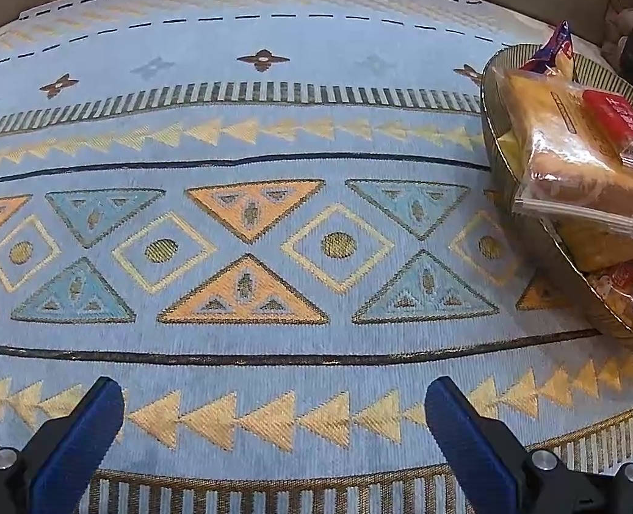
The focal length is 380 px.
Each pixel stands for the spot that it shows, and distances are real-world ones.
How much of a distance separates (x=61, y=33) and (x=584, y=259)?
0.563m

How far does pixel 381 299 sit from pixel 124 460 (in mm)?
151

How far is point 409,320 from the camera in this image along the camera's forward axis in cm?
19.1

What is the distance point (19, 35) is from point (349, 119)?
1.587 ft

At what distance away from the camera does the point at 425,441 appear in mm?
159

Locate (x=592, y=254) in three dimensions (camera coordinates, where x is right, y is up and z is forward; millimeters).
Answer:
(154, 4, 168)

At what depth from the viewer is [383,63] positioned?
0.308 m

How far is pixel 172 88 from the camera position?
10.49 inches

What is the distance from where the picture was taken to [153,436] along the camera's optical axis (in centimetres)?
14.6

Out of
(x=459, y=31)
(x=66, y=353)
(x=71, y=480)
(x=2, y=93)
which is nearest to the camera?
(x=71, y=480)

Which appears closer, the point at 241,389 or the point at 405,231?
the point at 241,389

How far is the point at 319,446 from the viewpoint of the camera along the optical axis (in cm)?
15.4

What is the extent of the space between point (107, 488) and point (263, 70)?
12.24 inches

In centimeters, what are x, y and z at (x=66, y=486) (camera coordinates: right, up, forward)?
(-5.6, -5.2, 6.0)

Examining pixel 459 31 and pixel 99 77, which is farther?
pixel 459 31

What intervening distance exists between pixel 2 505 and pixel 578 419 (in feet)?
0.815

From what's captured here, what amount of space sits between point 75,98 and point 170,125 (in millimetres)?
115

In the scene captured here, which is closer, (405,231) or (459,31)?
(405,231)

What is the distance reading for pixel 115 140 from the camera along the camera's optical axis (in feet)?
0.771

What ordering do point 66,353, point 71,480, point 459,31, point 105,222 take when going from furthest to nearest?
point 459,31
point 105,222
point 66,353
point 71,480

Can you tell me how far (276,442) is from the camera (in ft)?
0.501

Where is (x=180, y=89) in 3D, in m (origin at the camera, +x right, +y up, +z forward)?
(-0.105, 0.136, 0.266)

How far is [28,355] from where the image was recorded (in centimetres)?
15.6
